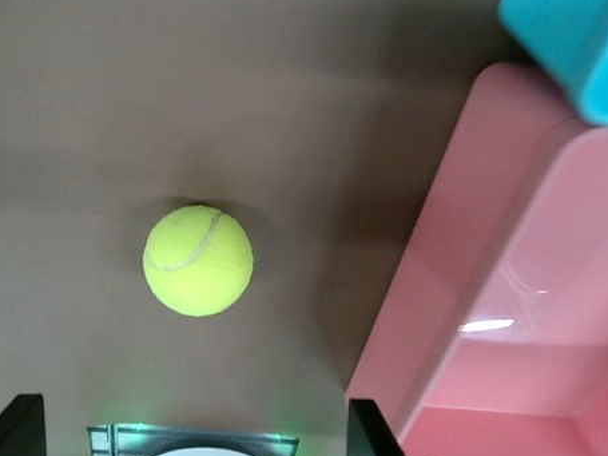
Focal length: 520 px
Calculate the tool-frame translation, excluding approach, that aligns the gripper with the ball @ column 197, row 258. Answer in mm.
9 millimeters left, then 24 millimeters up
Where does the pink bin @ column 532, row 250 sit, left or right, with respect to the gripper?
right
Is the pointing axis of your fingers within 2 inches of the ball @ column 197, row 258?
yes
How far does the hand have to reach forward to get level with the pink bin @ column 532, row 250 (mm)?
around 187 millimeters
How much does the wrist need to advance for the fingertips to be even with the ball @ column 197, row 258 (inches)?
around 4.9 inches
